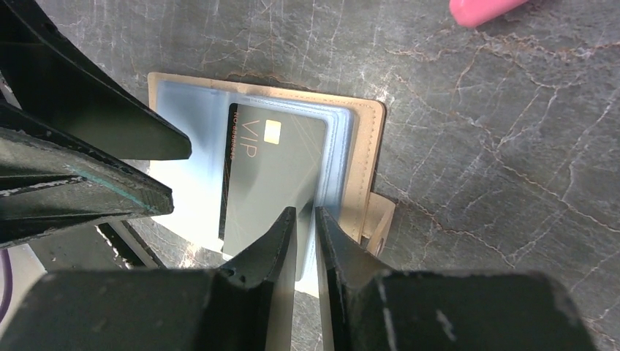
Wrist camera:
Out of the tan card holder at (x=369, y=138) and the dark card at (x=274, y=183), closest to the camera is the tan card holder.
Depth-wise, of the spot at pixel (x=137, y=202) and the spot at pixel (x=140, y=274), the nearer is the spot at pixel (x=140, y=274).
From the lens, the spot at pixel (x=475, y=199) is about 5 inches away.
